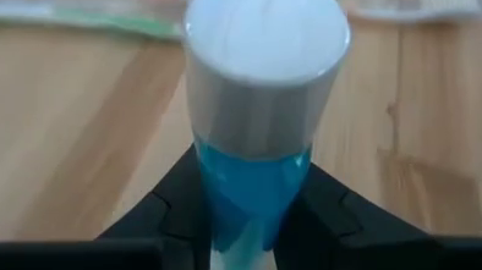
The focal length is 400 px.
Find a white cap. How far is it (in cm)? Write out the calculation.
Position in the image: (267, 29)
Endpoints: (187, 65), (338, 65)
Apparent size = 338 - 187 = 151 px
Physical size: about 1.9 cm
Distance from the camera = focal length * physical size / apparent size = 400 * 1.9 / 151 = 5.0 cm
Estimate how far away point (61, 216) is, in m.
0.144
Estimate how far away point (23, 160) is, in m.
0.158
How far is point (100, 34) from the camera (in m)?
0.203
